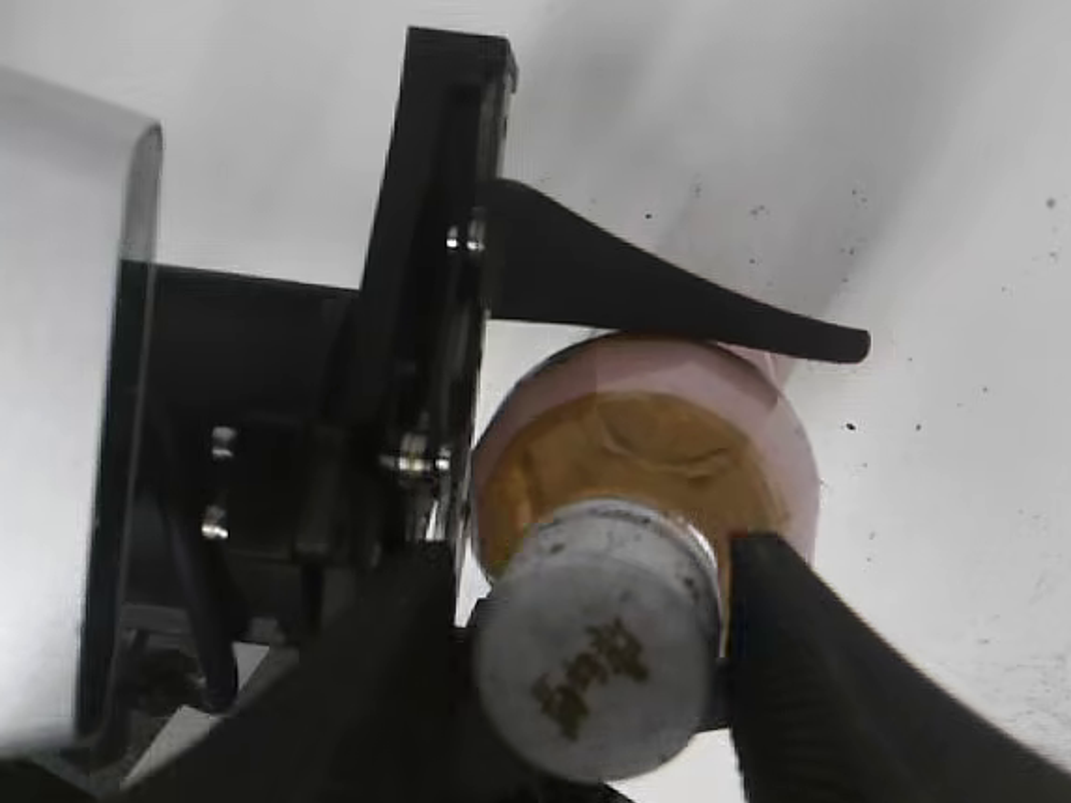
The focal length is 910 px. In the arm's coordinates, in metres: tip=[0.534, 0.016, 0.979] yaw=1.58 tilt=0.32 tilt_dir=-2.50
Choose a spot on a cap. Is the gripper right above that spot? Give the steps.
Cap: at (599, 656)
Where the gripper would land: (594, 606)
Offset right in the picture ≈ 0.003 m
Offset up in the picture ≈ 0.000 m
Picture right, in the arm's axes = (cos(yaw), sin(yaw)) = (cos(1.58), sin(1.58)) = (-0.009, 1.000)
Picture up, in the arm's axes = (-sin(yaw), cos(yaw)) = (-1.000, -0.009)
Move = offset right · picture right + offset up · picture up = 0.003 · (-0.009, 1.000) + 0.000 · (-1.000, -0.009) = (0.000, 0.003) m
New position = tip + move = (0.534, 0.016) + (0.000, 0.003) = (0.534, 0.019) m
Length of the move = √(0.000² + 0.003²) = 0.003 m
Lined up (within 0.02 m)? 0.003 < 0.02, so yes
